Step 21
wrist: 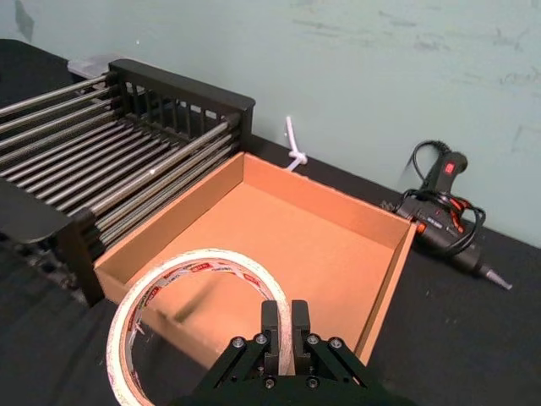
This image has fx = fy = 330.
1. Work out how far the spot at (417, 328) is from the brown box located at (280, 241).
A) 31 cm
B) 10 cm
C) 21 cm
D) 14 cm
D
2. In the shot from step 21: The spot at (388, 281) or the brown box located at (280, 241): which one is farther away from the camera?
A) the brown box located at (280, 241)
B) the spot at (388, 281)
A
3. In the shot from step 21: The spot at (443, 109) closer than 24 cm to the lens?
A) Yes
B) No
B
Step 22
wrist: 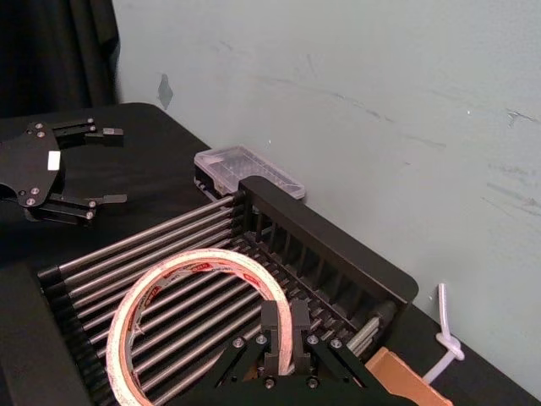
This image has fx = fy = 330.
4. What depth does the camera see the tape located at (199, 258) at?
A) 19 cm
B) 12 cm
A
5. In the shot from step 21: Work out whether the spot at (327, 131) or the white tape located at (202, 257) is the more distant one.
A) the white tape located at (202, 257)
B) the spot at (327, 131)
B
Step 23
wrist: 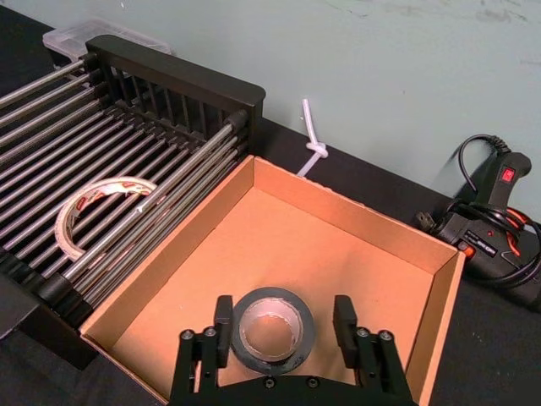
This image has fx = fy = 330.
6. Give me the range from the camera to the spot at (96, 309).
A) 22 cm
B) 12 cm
A
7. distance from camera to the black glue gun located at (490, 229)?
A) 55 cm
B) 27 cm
B
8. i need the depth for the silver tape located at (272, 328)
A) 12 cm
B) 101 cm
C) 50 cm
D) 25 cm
D
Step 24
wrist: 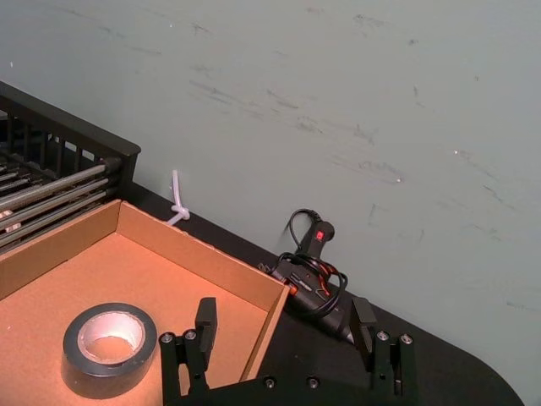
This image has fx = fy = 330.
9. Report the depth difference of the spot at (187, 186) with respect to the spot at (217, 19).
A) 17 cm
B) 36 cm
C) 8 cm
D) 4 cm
C
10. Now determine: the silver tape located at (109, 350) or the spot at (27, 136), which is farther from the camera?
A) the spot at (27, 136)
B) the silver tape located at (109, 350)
A
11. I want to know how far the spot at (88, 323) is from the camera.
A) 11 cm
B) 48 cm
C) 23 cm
C
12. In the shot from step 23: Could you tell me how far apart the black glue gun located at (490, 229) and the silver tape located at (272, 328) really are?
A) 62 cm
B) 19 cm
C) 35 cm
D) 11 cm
B
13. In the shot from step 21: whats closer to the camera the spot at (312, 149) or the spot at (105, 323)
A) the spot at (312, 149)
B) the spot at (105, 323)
B
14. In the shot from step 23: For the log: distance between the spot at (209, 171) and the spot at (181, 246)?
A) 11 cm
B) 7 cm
B
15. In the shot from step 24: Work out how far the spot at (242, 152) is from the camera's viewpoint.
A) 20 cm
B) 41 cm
B
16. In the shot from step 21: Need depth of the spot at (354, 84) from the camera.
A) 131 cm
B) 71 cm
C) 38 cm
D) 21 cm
C
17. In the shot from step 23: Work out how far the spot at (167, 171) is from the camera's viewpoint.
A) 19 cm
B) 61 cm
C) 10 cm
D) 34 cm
D
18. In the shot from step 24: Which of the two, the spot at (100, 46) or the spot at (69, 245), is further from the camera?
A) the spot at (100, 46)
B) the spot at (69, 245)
A
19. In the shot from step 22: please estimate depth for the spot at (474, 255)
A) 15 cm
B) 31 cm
B
